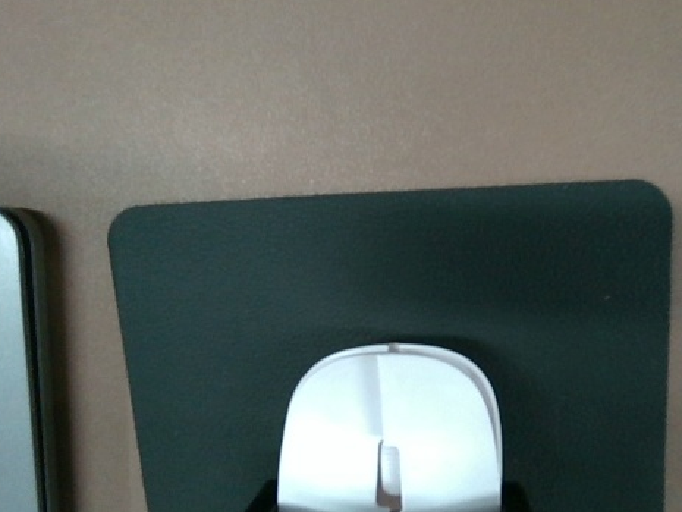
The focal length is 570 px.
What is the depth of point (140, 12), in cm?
15.5
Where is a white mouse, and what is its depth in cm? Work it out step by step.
Position in the image: (389, 477)
Edges: (279, 501), (499, 501)
Span in the image = 499 - 279 = 220 px
Real span ≈ 5.3 cm
Distance from the camera = focal length * real span / span in the image = 570 * 5.3 / 220 = 13.7 cm
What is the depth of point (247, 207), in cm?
16.2
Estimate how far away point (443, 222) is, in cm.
16.1
